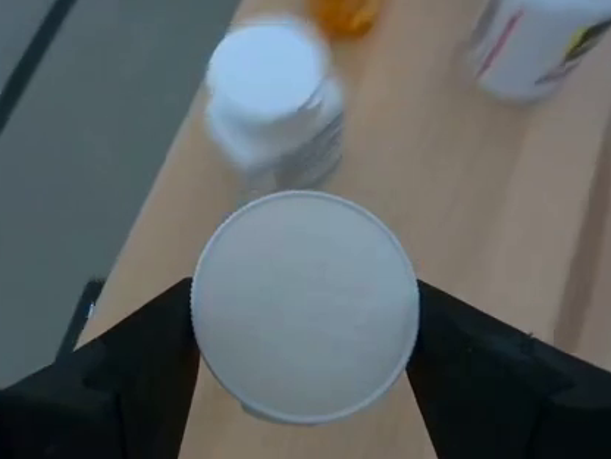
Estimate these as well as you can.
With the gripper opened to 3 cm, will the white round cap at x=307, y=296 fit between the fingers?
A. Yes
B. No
B.
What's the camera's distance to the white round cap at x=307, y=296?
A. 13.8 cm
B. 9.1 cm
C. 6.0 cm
B.
